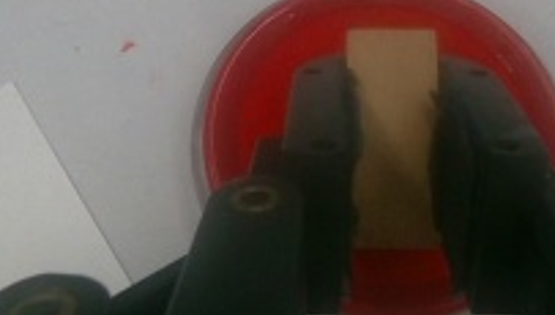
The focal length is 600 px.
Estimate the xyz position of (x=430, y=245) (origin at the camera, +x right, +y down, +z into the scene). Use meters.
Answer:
(0.025, 0.014, 0.097)

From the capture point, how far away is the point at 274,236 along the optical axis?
69 mm

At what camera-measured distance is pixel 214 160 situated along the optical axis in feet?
0.40

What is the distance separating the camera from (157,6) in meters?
0.15

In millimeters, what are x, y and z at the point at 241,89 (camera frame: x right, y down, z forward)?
(-7, -15, 127)

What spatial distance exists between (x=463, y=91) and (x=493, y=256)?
26 mm

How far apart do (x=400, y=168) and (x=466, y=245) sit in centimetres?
2.0

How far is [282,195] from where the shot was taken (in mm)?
76

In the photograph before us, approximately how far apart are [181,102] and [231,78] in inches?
0.78

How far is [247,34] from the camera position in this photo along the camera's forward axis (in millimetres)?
130

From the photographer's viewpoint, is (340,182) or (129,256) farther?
(129,256)

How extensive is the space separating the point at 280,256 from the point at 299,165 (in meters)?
0.02

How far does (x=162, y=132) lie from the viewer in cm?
14.0

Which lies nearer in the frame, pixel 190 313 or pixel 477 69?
pixel 190 313

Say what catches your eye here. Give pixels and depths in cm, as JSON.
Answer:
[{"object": "small tan block", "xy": [392, 121], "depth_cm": 9.9}]

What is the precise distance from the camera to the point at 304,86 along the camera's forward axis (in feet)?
0.31

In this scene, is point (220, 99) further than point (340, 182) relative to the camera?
Yes

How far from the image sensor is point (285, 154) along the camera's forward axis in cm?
8.0
